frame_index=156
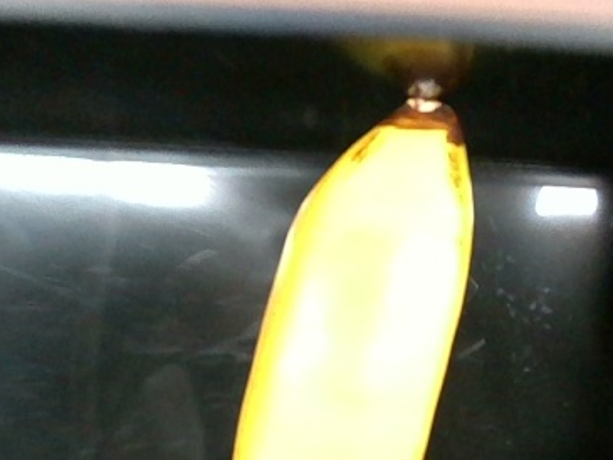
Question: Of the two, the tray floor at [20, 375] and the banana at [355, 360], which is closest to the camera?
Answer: The banana.

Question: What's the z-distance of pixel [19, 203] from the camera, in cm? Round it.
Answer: Approx. 21 cm.

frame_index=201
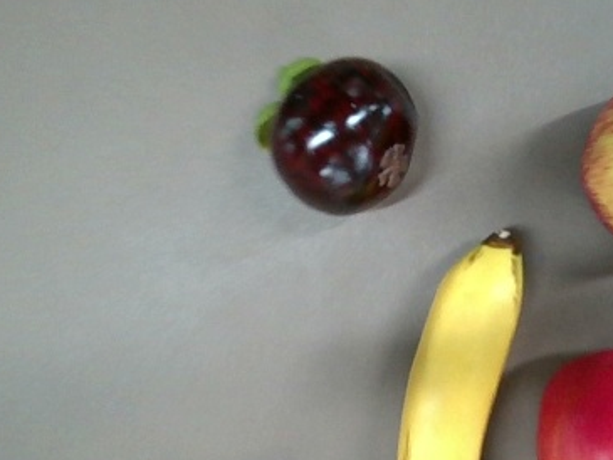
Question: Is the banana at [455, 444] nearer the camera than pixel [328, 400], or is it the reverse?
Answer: The banana at [455, 444].

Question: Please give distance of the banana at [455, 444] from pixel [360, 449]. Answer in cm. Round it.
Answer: Approx. 6 cm.

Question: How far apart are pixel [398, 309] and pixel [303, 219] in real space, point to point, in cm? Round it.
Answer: Approx. 6 cm.

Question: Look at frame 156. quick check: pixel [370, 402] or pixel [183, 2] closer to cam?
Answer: Pixel [370, 402].

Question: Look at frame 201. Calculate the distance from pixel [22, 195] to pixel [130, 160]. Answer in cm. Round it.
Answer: Approx. 6 cm.

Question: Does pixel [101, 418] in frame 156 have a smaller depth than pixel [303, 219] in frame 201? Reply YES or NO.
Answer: YES.

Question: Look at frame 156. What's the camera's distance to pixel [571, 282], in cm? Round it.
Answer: Approx. 19 cm.

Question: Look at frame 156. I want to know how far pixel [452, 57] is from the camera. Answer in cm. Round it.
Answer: Approx. 11 cm.

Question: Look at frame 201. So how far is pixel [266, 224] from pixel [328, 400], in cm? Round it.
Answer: Approx. 9 cm.

